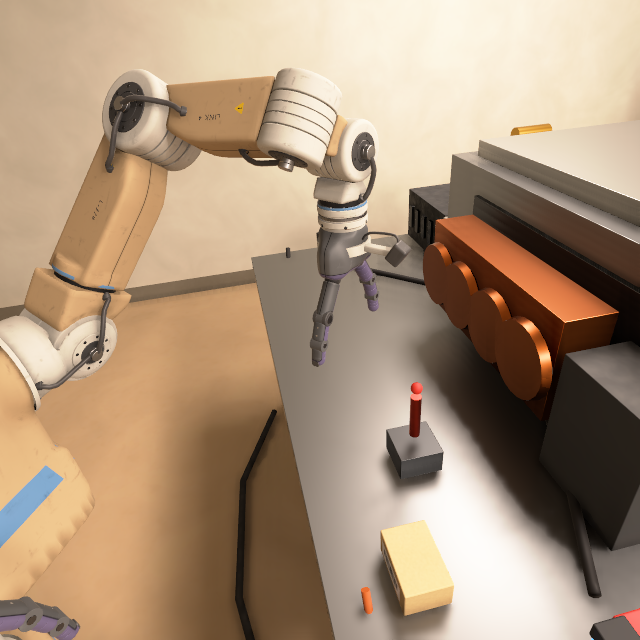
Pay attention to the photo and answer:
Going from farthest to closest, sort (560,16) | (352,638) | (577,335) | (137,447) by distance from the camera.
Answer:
(560,16), (137,447), (577,335), (352,638)

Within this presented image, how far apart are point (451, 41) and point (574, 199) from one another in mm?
2533

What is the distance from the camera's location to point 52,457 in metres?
0.59

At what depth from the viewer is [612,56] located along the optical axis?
3395 millimetres

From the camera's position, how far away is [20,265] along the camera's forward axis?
128.87 inches

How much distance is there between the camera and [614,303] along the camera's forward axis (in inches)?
38.17

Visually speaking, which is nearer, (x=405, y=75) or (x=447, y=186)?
(x=447, y=186)

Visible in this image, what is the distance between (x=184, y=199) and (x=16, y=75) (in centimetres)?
113.5

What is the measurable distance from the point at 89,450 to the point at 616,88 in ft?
13.96

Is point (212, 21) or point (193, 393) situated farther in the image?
point (212, 21)

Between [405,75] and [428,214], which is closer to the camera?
[428,214]

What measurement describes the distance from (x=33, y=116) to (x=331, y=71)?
6.068 ft

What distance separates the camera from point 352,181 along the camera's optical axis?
51.6cm

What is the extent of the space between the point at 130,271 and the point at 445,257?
94.7 cm

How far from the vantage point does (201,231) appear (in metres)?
3.42

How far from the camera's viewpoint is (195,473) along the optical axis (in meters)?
2.14

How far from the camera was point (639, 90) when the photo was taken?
356.8 centimetres

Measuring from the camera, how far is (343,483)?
41.93 inches

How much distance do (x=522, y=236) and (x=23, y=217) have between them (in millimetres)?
3148

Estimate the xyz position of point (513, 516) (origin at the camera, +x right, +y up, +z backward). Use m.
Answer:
(0.394, -0.401, -0.966)

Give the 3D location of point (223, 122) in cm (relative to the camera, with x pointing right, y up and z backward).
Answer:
(-9.8, 20.1, -48.1)

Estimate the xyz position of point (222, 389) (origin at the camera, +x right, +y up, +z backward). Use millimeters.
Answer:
(-541, -386, -2631)

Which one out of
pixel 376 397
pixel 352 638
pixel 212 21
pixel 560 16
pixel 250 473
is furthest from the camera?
pixel 560 16
